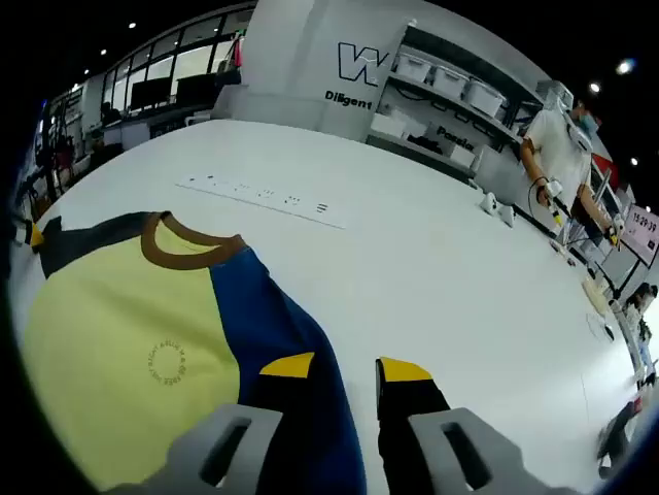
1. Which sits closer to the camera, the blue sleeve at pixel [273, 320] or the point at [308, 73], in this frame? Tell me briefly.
Closer: the blue sleeve at pixel [273, 320]
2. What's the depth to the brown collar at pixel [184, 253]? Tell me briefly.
6.8 in, roughly.
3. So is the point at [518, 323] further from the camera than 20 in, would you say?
No.
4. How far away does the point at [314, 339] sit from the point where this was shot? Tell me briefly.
Roughly 5.2 in from the viewpoint.
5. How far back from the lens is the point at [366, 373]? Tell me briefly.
About 5.6 in from the camera.
